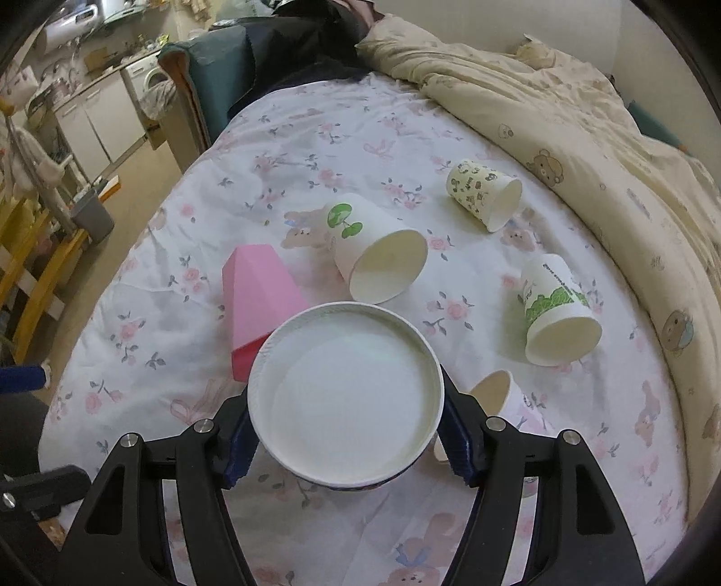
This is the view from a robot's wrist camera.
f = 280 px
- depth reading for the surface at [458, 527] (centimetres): 13
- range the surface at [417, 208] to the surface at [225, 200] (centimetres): 23
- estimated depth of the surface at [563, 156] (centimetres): 26
